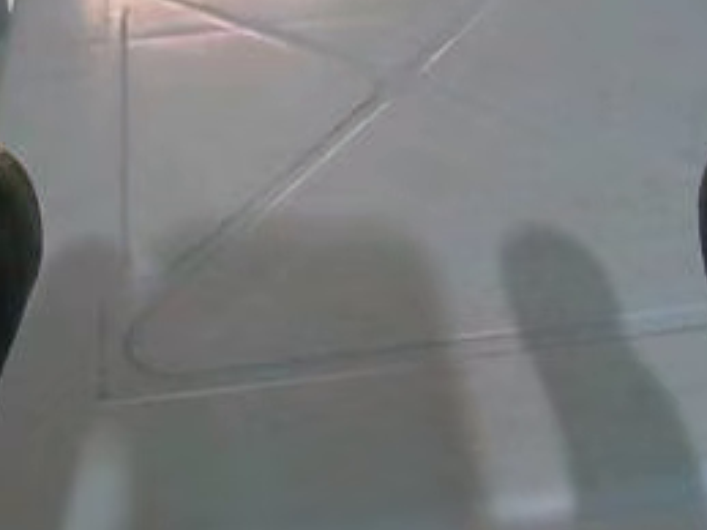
How far into the scene is the spot at (135, 36), counting from the camera? Answer in metres. Just the number.
0.283

From where the camera is, is the spot at (438, 233) the more distant one compared to the spot at (176, 427)?
yes

Is the spot at (675, 146) nearer than 0.5 m to the camera or not?
yes

How long would a straight line from the spot at (438, 233) to the spot at (563, 39) be? Answer in metres. Just the number.
0.091

Taking depth into account, what's the distance between the spot at (675, 146) and the spot at (176, 427)? Answer in metres. Just the number.
0.124

When you look at this picture and think about how far things are from the camera, which would you say is nearer, the spot at (517, 310) or the spot at (563, 39)?
spot at (517, 310)

Say how far the spot at (211, 460) is from the spot at (135, 36). Answer in metres. Just the number.
0.151

How far into the scene is the spot at (211, 460), counting from the camera? Answer in metres. Just the number.
0.166

